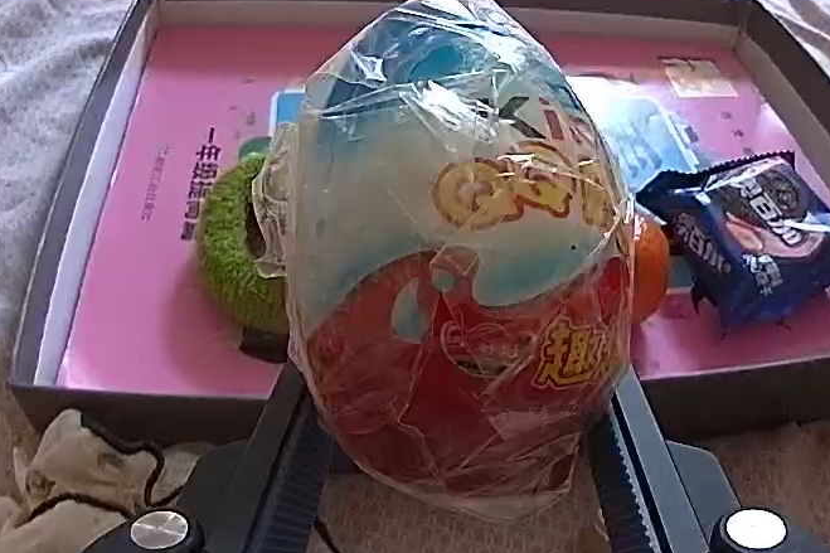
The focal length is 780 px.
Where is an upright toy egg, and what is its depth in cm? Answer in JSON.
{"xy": [461, 248], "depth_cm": 8.5}
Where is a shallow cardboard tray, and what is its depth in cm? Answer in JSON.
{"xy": [102, 122], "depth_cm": 25.3}
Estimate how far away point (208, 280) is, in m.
0.217
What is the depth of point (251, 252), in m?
0.221
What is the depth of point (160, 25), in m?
0.331
